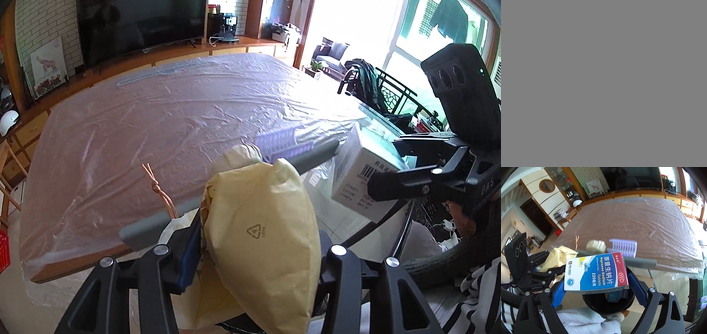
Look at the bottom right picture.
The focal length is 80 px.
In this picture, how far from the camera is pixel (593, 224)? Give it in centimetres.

33.1 centimetres

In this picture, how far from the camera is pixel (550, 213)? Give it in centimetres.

149.2 centimetres

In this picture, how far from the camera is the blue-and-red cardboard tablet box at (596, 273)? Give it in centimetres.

8.9 centimetres

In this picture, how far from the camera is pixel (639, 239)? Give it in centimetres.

20.4 centimetres

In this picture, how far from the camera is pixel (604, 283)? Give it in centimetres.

8.2 centimetres

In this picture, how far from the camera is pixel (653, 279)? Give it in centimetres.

39.3 centimetres

